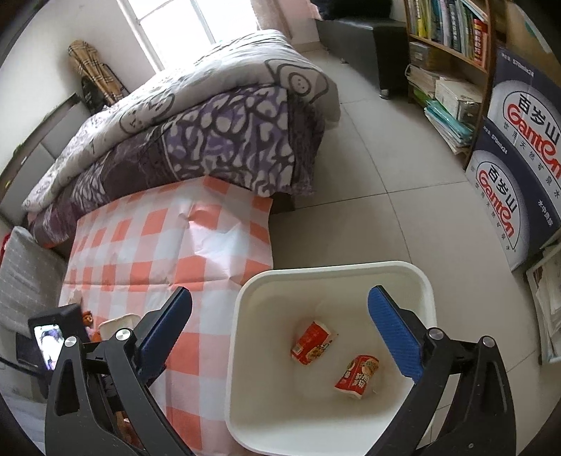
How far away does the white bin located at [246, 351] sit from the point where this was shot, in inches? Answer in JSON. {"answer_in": 8.9}
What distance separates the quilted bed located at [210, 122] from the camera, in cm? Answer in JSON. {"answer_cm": 37.4}
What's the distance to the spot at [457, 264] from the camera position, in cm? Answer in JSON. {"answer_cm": 40.7}
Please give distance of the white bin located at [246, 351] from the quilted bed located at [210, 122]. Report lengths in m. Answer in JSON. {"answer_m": 0.394}
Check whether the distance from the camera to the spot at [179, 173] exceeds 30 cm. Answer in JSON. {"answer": true}
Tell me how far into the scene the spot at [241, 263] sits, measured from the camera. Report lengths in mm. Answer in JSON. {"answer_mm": 291}
